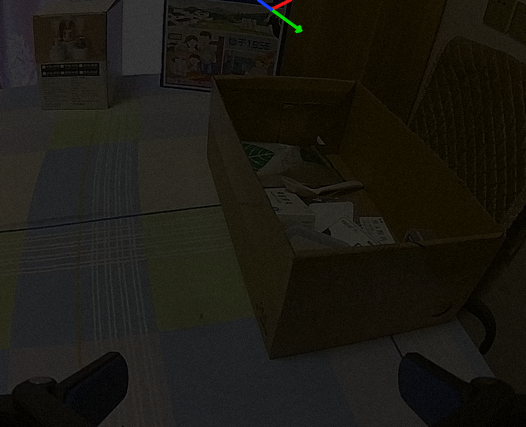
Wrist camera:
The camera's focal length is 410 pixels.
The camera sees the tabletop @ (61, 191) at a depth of 19.3in.
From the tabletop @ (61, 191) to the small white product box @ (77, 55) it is 10.3in.
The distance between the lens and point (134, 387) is 12.2in.
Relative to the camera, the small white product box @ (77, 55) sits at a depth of 23.6in.
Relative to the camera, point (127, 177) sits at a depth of 20.9in.
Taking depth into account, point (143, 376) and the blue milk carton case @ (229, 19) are 23.3in apart.
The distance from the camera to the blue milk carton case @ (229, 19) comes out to 26.4in.
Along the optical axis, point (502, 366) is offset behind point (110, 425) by 22.5in.
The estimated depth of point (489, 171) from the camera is 30.9in.
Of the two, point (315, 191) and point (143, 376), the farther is point (315, 191).
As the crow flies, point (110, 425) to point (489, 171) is 32.4in.
